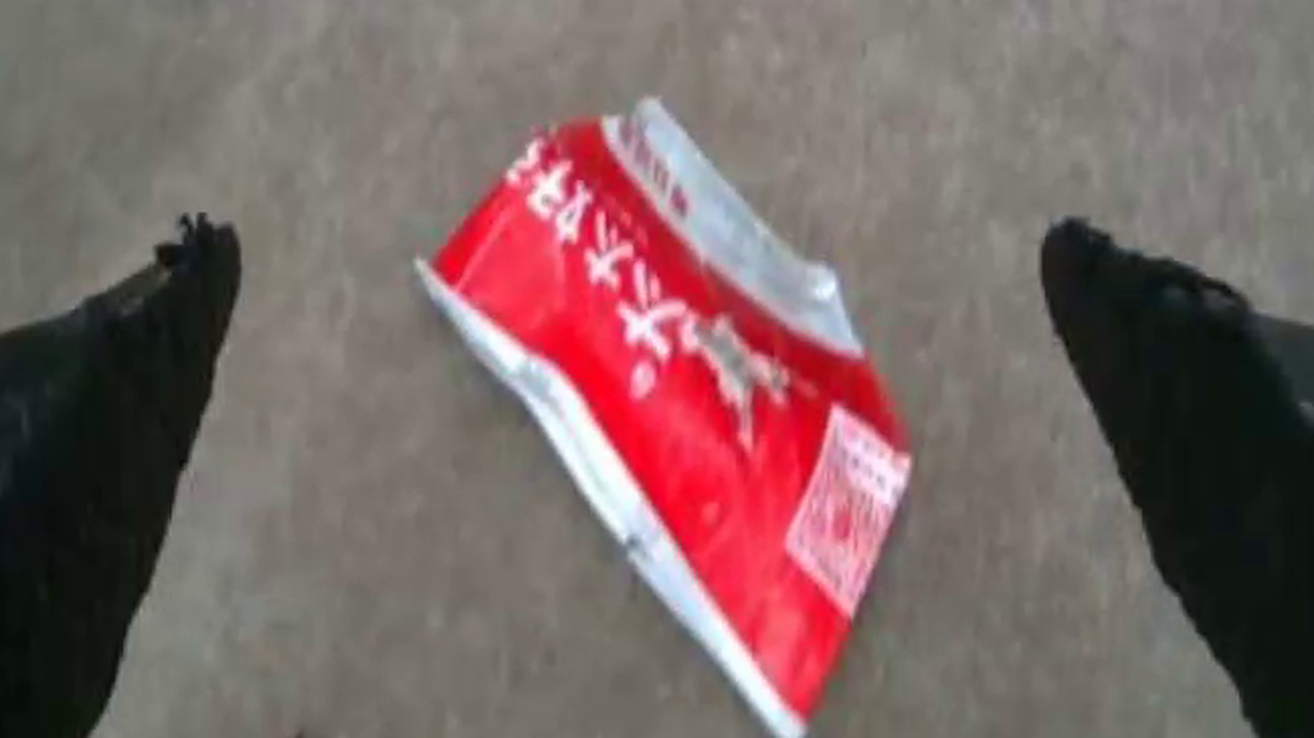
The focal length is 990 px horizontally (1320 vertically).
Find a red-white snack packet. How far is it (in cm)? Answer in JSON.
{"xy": [684, 358], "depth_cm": 30.8}
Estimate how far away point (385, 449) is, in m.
0.326
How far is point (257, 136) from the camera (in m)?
0.381
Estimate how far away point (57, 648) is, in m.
0.084
